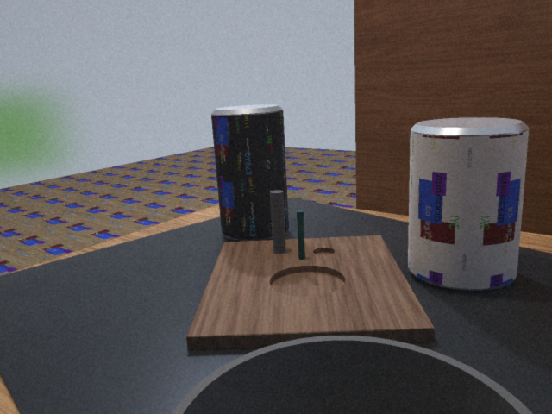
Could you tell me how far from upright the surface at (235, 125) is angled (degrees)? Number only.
0
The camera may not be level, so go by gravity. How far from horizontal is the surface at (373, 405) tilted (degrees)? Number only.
84
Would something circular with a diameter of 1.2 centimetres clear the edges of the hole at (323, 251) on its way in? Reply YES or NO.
YES
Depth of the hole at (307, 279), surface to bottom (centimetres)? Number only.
0.5
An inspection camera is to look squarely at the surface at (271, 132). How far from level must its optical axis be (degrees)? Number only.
0
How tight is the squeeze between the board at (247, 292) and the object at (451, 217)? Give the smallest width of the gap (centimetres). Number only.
0.8
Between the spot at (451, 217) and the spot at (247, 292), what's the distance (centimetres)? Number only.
14.2
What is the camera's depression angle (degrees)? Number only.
15
